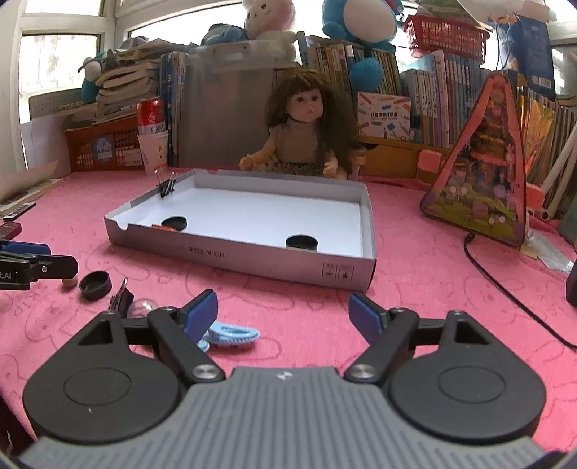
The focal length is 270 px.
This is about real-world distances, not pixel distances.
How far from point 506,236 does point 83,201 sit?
0.750m

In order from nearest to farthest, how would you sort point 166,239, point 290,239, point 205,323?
point 205,323
point 166,239
point 290,239

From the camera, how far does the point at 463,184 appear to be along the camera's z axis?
0.339m

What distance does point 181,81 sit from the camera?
0.549 m

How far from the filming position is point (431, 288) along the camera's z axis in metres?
0.233

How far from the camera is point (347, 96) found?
0.488m

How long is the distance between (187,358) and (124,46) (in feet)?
3.038

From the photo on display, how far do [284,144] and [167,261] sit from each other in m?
0.334

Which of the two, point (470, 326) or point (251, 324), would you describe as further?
point (251, 324)

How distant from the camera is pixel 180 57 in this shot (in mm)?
522

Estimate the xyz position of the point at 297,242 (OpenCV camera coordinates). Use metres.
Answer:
(0.013, 0.014, 0.290)

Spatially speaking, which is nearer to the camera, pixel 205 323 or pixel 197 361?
pixel 197 361

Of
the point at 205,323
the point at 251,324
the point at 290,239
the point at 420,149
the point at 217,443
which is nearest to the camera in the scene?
the point at 217,443

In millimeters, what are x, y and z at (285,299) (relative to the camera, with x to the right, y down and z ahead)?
(0, 59, 222)

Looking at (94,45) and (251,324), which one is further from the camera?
(94,45)

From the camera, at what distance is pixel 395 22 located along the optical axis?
0.483 meters

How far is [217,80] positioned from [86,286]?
0.534 metres

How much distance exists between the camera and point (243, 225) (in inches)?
13.37

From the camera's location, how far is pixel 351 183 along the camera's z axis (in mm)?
417

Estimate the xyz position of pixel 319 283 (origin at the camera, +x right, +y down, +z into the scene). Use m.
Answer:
(0.031, 0.047, 0.234)

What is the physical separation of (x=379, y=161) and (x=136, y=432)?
584 mm

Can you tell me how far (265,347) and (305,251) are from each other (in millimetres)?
85

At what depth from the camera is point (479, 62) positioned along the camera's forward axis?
421 millimetres
